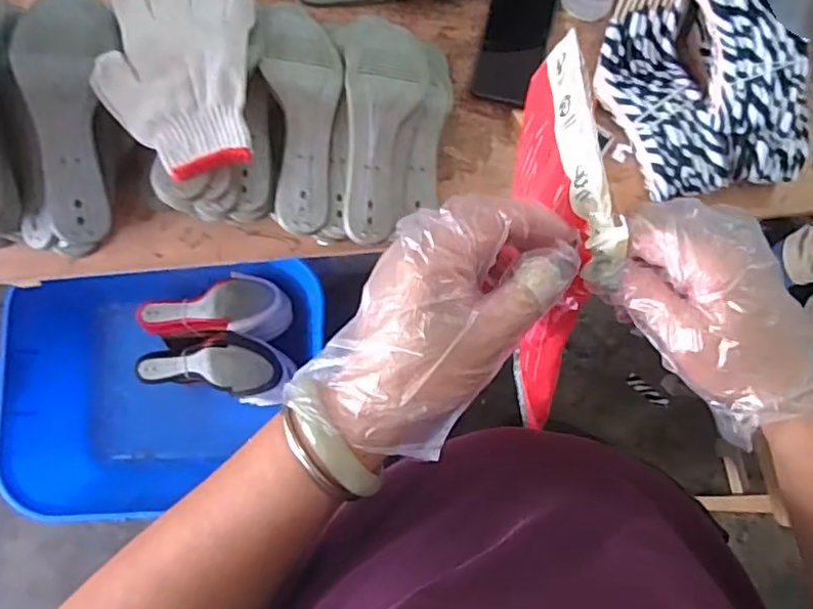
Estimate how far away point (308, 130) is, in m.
0.62
